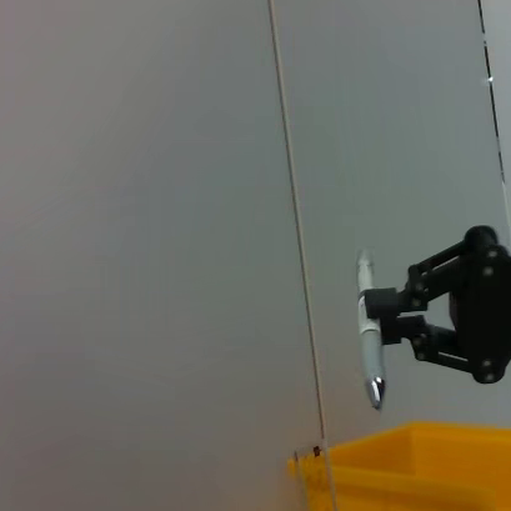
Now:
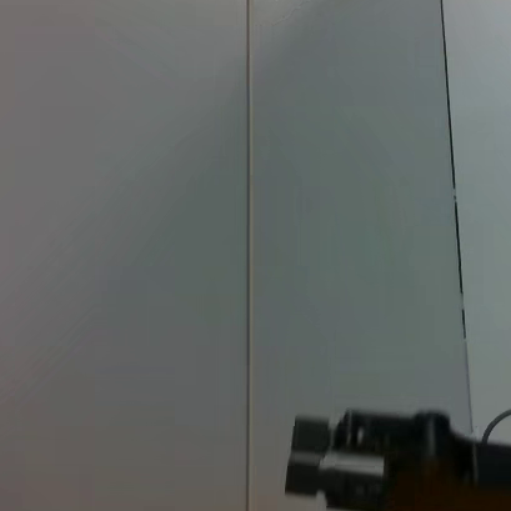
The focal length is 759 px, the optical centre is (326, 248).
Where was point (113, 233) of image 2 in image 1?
[143, 96]
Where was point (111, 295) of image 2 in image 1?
[153, 163]
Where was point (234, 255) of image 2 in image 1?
[268, 109]
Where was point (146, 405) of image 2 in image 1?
[205, 271]
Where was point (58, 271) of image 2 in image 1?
[95, 142]
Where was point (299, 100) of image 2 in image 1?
out of view
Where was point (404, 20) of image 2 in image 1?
out of view
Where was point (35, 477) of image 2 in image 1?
[110, 352]
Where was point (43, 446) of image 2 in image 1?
[112, 321]
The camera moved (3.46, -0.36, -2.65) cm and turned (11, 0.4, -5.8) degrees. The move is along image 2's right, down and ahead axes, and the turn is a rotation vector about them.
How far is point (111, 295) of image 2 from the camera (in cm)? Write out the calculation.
Same point in image 1: (153, 163)
Lens distortion: small
With the camera's turn undone = (153, 163) rotated by (-11, -0.4, 5.8) degrees = (150, 292)
Parallax in x = 150 − 111 = 39 px
Pixels from centre = 150 − 326 = -176 px
Depth = (focal length × move right − pixels from centre × move ahead) ÷ parallax = (759 × 3.46 − (-176) × (-2.65)) ÷ 39 = (2626.14 − 466.4) ÷ 39 = 2159.74 ÷ 39 = 55.4 cm
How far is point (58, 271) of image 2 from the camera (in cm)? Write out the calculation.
Same point in image 1: (95, 142)
Lens distortion: small
With the camera's turn undone = (95, 142) rotated by (-11, -0.4, 5.8) degrees = (96, 265)
Parallax in x = 96 − 58 = 38 px
Pixels from centre = 96 − 326 = -230 px
Depth = (focal length × move right − pixels from centre × move ahead) ÷ parallax = (759 × 3.46 − (-230) × (-2.65)) ÷ 38 = (2626.14 − 609.5) ÷ 38 = 2016.64 ÷ 38 = 53.1 cm
